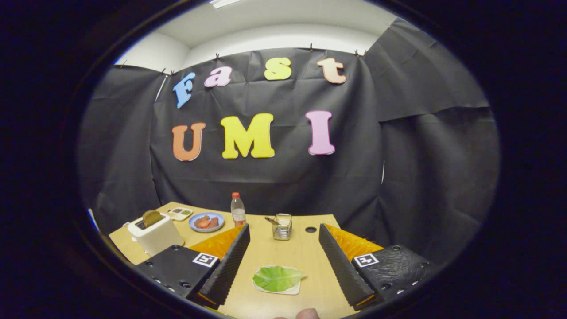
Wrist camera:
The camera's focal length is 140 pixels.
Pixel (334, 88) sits 80.2 cm from the camera.
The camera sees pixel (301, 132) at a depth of 85.4 cm.
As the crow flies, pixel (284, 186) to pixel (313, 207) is 26.8 cm.
